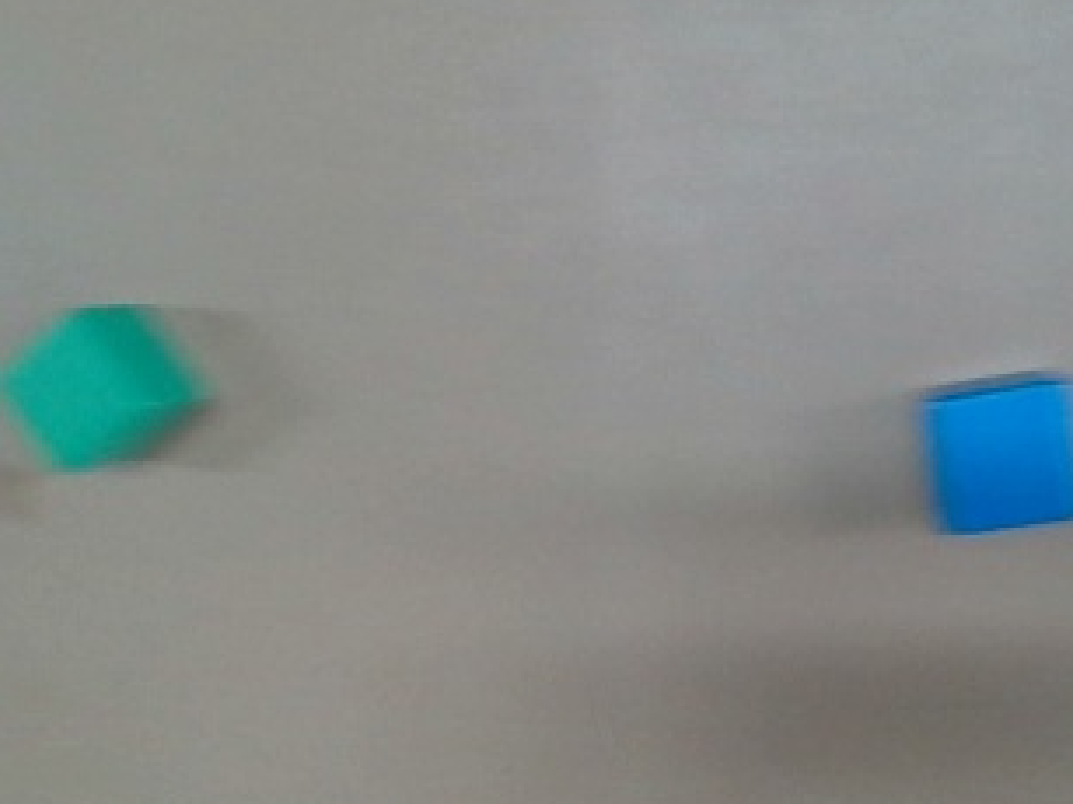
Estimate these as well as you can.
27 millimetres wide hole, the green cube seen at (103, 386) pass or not no
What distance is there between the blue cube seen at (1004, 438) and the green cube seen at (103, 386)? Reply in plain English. Straight line: 344 millimetres.
